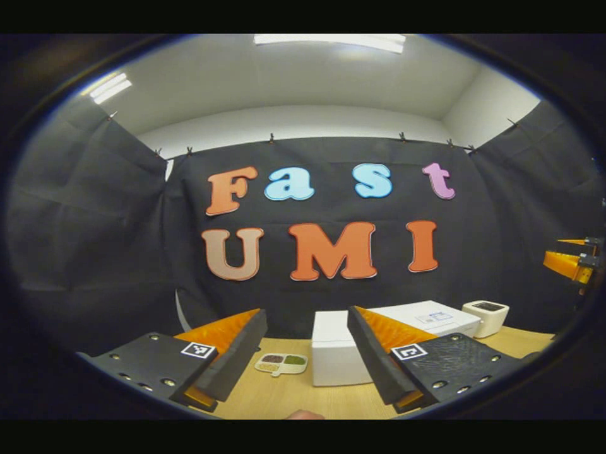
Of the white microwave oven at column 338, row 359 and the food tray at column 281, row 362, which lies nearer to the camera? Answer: the white microwave oven
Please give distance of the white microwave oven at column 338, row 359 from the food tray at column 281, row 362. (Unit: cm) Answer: 34.8 cm
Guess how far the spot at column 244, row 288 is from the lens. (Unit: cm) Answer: 85.3 cm
